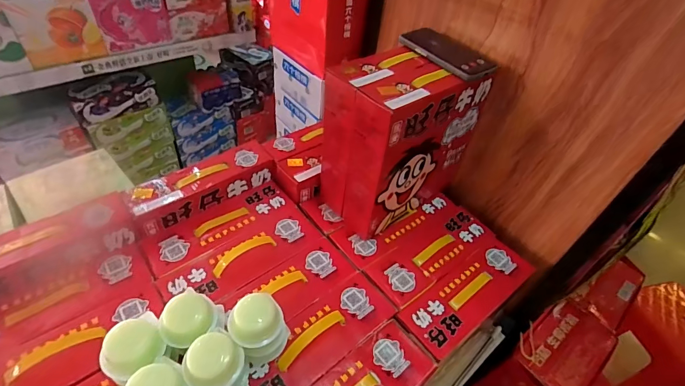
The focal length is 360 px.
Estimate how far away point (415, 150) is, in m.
0.588
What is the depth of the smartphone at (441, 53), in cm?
60.1
